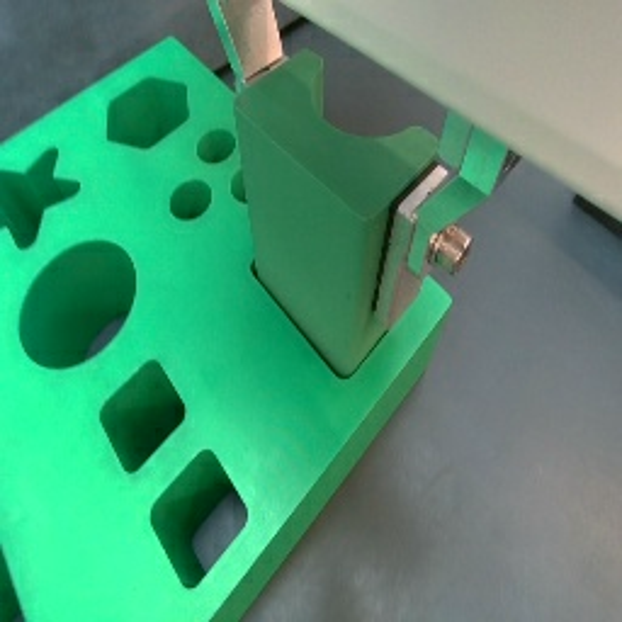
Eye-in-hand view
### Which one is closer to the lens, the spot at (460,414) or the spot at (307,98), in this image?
the spot at (307,98)

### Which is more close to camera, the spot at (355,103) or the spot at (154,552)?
the spot at (154,552)

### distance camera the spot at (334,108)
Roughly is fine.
12 inches

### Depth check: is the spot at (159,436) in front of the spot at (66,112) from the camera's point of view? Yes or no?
yes

